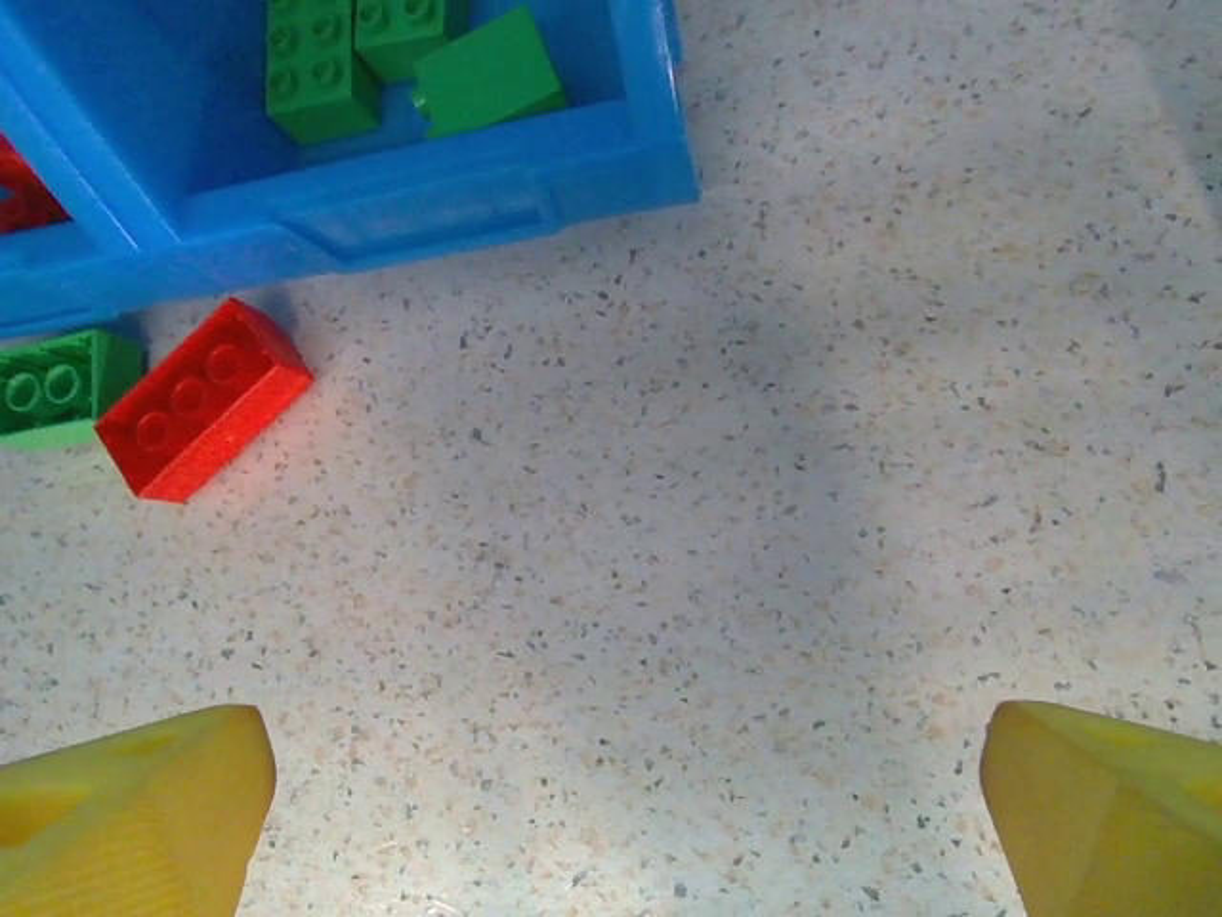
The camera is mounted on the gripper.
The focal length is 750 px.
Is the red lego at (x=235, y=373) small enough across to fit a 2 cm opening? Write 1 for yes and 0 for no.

0

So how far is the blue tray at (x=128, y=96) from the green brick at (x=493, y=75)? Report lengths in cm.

9.5 cm

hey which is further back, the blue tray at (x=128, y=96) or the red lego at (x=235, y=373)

the red lego

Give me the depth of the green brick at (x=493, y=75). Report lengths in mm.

214 mm

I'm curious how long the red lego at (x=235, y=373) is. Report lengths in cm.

6.6 cm

